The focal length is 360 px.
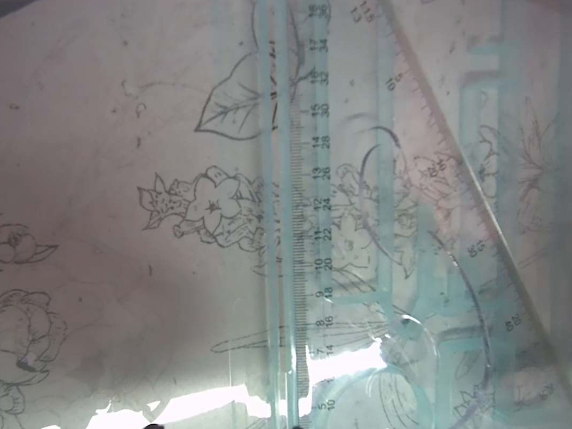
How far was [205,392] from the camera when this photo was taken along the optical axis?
12.8cm

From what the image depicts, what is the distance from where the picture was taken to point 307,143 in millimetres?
138

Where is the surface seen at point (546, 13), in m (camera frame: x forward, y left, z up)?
(0.166, -0.100, 0.073)

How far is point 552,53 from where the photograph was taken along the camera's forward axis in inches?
6.61

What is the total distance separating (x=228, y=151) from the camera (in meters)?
0.129

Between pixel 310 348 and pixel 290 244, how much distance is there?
0.039 meters

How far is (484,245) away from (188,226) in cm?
12.1

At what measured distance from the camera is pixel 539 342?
0.564ft

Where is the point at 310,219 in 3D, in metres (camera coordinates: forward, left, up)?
(0.139, -0.008, -0.002)

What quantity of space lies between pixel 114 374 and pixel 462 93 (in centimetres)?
16.6

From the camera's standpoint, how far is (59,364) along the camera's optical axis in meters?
0.112

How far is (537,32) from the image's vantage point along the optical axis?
0.543ft

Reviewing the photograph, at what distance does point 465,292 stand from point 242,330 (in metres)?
0.094

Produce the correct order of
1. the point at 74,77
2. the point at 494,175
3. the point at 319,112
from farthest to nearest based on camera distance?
1. the point at 494,175
2. the point at 319,112
3. the point at 74,77

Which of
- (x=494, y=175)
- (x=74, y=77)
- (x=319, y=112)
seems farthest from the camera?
(x=494, y=175)

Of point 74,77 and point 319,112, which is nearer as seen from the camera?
point 74,77

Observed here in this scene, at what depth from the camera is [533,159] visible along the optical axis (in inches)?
6.58

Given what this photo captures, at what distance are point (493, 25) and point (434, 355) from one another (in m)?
0.124

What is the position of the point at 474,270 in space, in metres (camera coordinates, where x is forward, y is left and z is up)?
(0.161, -0.075, -0.022)

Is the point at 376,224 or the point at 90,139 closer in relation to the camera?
the point at 90,139

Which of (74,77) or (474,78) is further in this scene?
(474,78)

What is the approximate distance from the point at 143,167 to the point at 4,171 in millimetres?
45

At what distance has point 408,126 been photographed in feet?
0.491
